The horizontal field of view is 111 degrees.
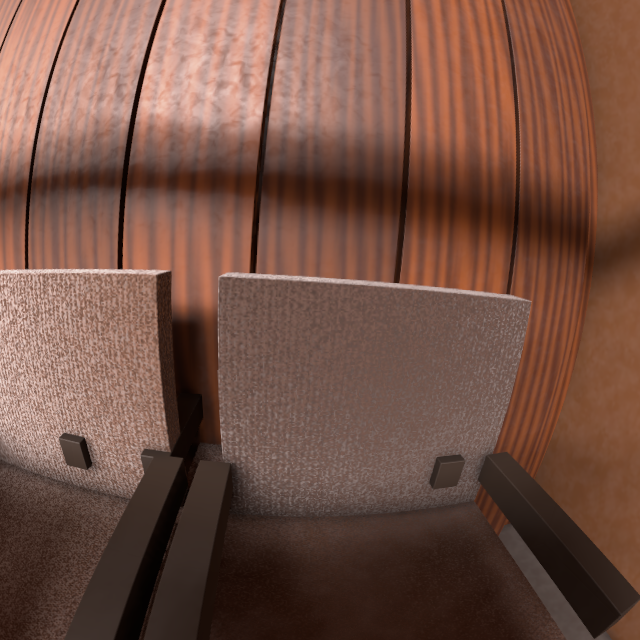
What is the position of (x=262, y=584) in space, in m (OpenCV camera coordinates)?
(-0.083, 0.380, 0.364)

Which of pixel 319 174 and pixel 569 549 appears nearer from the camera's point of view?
pixel 569 549

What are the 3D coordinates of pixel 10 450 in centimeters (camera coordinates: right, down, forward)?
(-65.1, 27.5, 43.8)

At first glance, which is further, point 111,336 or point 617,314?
point 617,314

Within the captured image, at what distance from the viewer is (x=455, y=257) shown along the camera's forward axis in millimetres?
660

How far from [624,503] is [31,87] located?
6.596 feet

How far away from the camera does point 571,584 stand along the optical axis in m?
0.24

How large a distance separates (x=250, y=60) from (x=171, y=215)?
367mm

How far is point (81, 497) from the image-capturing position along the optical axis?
0.44 metres

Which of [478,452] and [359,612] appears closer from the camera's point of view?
[359,612]

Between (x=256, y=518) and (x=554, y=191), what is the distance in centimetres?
98.3

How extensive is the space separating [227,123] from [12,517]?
85.5 cm

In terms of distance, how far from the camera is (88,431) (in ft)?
1.45

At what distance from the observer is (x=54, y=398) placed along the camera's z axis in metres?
0.42

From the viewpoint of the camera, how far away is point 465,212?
63.9cm

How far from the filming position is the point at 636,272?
0.66 metres

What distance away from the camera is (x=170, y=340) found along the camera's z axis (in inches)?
18.59

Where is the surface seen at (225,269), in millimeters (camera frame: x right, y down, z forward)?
(-184, -99, 623)

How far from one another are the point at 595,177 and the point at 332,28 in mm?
904

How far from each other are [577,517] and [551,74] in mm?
1391

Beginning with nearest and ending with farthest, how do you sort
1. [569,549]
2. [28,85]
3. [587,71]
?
[569,549], [28,85], [587,71]

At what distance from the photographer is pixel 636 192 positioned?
62.0cm

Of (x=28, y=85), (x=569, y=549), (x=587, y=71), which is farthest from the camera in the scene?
(x=587, y=71)
